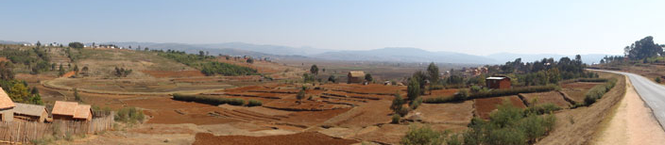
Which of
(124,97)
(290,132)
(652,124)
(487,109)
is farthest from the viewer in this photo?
(124,97)

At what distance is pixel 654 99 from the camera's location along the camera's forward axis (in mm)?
34203

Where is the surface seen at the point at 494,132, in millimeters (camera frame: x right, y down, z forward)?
(8755, 3272, 21814)

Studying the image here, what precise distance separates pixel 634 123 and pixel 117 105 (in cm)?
5973

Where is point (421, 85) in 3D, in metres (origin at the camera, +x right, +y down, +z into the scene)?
(16.33, 2.38, 73.59)

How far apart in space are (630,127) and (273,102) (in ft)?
166

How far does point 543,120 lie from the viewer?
25.2 metres

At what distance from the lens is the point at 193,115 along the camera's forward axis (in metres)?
49.7

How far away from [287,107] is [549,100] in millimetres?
34294

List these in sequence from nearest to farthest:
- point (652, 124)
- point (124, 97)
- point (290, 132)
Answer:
1. point (652, 124)
2. point (290, 132)
3. point (124, 97)

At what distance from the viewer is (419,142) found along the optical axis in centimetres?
2490

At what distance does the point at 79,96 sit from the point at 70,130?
51.2m

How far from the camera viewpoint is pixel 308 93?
73.9m

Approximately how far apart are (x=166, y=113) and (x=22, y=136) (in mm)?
32023

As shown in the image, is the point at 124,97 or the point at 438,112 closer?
the point at 438,112

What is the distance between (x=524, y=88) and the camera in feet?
201

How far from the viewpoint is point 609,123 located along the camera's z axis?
21.1 meters

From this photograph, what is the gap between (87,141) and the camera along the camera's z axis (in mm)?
22196

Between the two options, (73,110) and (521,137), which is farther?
(73,110)

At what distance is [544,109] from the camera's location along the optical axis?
38232 mm

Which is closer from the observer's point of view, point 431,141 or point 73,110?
point 431,141

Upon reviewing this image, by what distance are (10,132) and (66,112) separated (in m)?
11.9

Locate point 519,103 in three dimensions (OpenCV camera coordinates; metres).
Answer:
(23.46, 3.91, 50.98)
